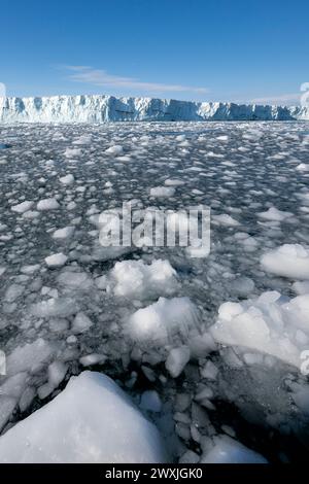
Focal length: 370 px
How far away from the viewer does the snow-covered ice block at pixel (163, 320) sit? A rough figure will do. Reply in plain English.
Answer: Somewhere near 4.1 metres.
